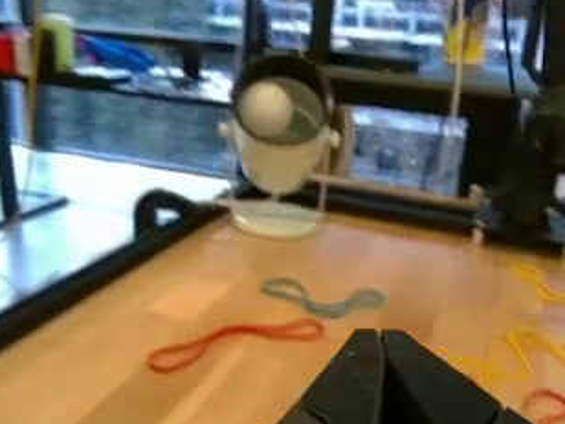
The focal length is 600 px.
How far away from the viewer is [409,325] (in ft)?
1.666

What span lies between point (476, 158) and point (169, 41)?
2.779 m

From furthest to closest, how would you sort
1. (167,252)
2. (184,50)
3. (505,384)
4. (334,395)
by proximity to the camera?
1. (184,50)
2. (167,252)
3. (505,384)
4. (334,395)

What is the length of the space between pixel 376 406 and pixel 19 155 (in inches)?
146.44

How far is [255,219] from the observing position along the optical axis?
2.338 ft

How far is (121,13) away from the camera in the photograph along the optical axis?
11.876 feet

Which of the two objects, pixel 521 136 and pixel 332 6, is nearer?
pixel 521 136

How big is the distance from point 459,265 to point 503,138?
0.517 meters

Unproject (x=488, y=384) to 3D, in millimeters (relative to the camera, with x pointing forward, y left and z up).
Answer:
(426, -153, -128)

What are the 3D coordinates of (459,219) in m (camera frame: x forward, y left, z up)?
(0.745, -0.225, -0.010)

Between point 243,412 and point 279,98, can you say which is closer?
point 243,412

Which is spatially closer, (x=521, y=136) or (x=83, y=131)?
(x=521, y=136)

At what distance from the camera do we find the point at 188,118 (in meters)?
3.575

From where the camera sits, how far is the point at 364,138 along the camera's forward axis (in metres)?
3.210

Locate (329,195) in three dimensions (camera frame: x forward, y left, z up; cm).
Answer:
(80.4, -6.4, 2.1)

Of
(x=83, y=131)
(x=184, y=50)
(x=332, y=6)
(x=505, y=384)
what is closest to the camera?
(x=505, y=384)

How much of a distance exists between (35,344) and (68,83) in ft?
6.743

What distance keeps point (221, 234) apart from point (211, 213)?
0.037 meters

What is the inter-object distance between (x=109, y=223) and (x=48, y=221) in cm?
31.6

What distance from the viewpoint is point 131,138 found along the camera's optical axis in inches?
148.78

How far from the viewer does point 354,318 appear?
517 mm

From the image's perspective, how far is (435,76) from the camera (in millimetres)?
1125

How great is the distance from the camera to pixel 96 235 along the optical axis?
3.086 m
